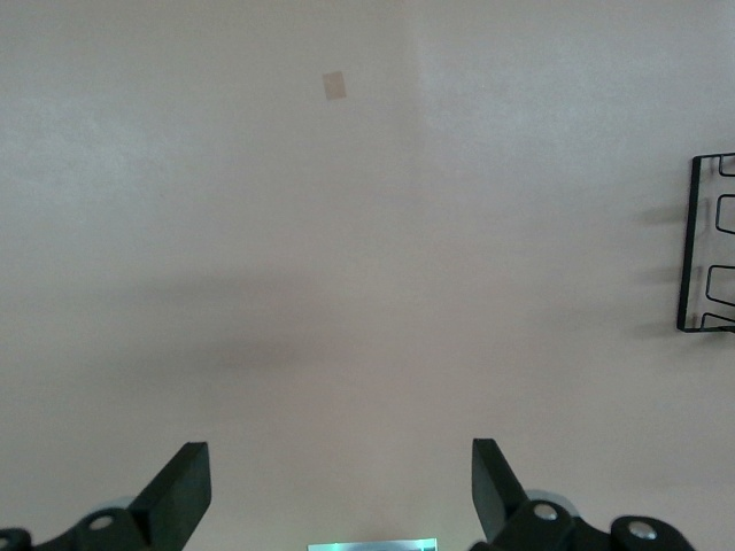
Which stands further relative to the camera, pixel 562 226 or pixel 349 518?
pixel 349 518

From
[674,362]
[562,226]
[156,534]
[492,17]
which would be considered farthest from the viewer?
[674,362]

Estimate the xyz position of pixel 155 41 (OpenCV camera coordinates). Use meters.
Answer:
(-0.253, -0.280, 0.518)

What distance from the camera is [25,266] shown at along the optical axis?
0.57m

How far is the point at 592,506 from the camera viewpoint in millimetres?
646

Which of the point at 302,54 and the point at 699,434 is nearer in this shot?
the point at 302,54

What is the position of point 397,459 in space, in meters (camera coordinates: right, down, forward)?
(0.038, 0.255, 0.631)

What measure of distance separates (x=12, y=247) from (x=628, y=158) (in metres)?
0.79

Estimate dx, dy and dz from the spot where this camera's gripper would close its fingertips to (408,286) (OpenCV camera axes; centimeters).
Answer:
(5.8, -5.5, 41.4)

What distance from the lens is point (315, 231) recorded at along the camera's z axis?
564mm

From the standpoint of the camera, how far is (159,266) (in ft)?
1.89

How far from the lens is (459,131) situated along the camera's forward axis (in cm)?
53.8

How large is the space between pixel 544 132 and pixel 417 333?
29.6 cm

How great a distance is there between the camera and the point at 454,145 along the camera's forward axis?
54.1 cm

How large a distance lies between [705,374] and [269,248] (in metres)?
0.61

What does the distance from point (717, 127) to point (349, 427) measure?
0.60m

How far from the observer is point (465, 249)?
56.8 centimetres

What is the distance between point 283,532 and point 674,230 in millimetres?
685

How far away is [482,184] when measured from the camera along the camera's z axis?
551 millimetres

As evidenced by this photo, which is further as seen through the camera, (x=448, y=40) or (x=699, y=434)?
(x=699, y=434)

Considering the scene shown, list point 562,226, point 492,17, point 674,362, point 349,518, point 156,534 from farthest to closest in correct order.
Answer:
point 349,518, point 674,362, point 562,226, point 492,17, point 156,534

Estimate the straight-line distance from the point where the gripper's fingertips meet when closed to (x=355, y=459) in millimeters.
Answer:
505

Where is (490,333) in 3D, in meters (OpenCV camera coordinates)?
(0.159, 0.070, 0.591)

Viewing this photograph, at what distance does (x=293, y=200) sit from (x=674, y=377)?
56.5 centimetres

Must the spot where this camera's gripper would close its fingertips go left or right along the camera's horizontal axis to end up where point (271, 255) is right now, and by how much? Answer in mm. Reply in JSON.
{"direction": "left", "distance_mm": 117}

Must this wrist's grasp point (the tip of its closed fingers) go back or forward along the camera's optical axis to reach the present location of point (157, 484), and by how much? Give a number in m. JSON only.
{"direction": "back", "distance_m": 0.043}

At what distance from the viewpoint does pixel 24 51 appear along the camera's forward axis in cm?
52.0
